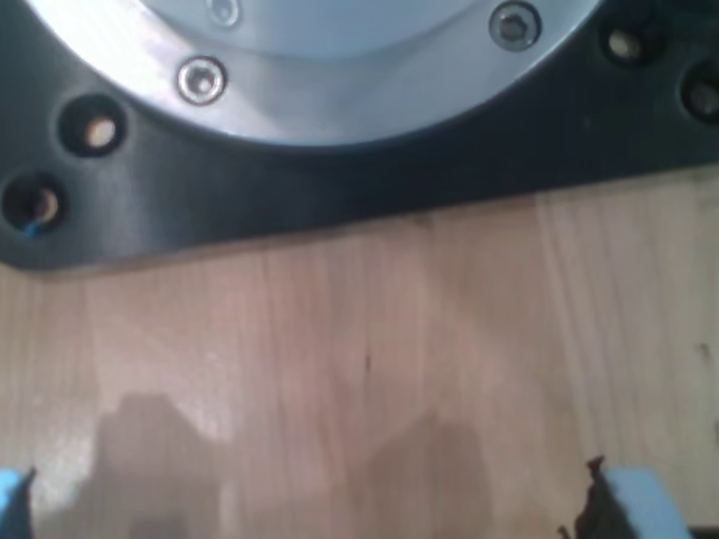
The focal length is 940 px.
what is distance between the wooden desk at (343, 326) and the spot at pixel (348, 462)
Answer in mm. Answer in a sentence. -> Going straight from the wooden desk at (343, 326) to the spot at pixel (348, 462) covers 24mm.
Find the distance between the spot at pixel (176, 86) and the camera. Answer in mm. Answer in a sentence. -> From the lens, the spot at pixel (176, 86) is about 155mm away.
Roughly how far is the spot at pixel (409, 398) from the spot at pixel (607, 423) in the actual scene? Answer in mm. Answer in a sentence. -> The direct distance between the spot at pixel (409, 398) and the spot at pixel (607, 423) works out to 35mm.
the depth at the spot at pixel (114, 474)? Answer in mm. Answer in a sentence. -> Measured from the camera, the spot at pixel (114, 474) is 172mm away.
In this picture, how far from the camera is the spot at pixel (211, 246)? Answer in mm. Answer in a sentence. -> In camera coordinates, the spot at pixel (211, 246) has a depth of 172mm.
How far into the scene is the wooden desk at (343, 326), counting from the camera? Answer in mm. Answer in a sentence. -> The distance from the camera to the wooden desk at (343, 326) is 173mm.
